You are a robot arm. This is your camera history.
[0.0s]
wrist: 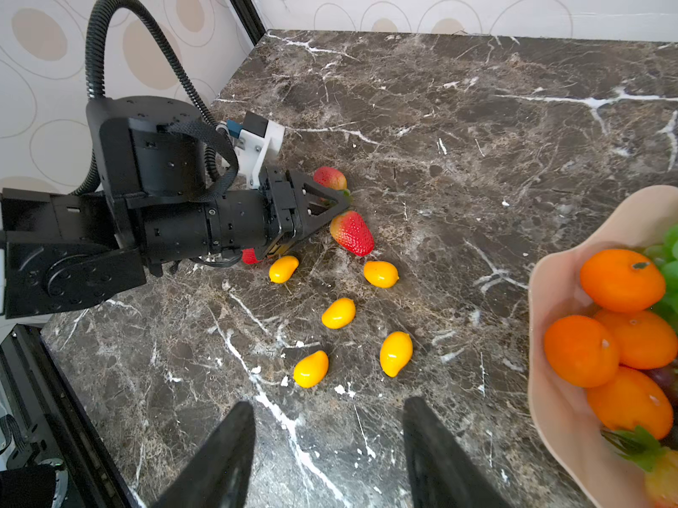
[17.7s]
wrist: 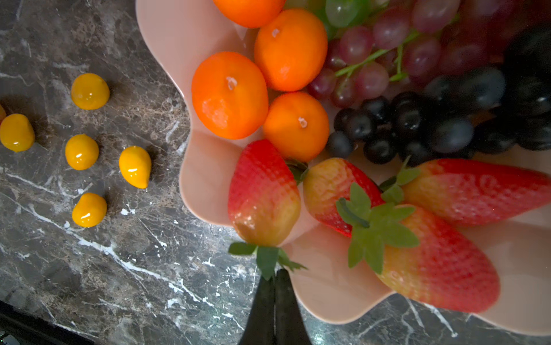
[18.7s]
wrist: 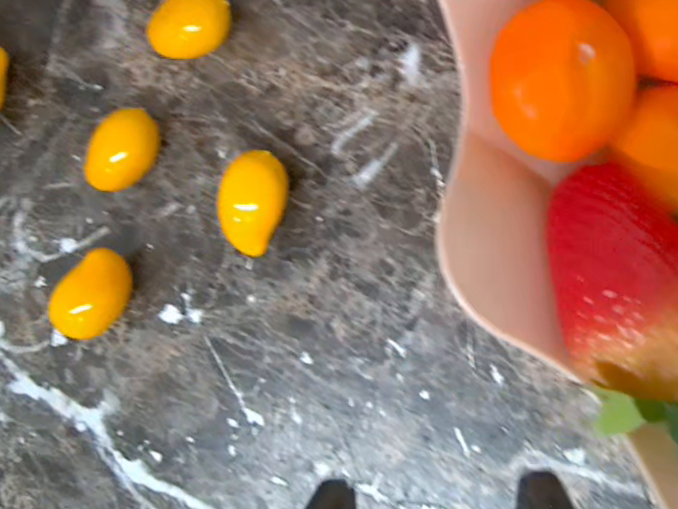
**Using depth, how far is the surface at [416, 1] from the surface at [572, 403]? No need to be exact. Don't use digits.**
One hundred fifty-four millimetres

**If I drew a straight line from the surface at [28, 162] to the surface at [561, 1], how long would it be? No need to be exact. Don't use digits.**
Two hundred seventy millimetres

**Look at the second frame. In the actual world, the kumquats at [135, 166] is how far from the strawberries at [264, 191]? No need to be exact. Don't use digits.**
One hundred fifty-three millimetres

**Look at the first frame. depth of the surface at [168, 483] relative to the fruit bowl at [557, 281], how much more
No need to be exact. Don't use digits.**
Eighty-four millimetres

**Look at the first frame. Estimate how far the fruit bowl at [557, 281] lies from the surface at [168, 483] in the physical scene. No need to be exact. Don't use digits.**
Four hundred twenty-one millimetres

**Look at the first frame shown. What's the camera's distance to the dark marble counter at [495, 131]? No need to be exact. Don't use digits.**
Three hundred forty-eight millimetres

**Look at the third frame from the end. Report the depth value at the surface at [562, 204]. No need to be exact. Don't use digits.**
Two hundred ninety-four millimetres

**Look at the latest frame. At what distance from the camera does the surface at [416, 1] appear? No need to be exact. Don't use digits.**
Two hundred thirty-eight millimetres

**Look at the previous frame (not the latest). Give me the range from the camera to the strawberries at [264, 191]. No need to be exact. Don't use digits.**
Ninety millimetres

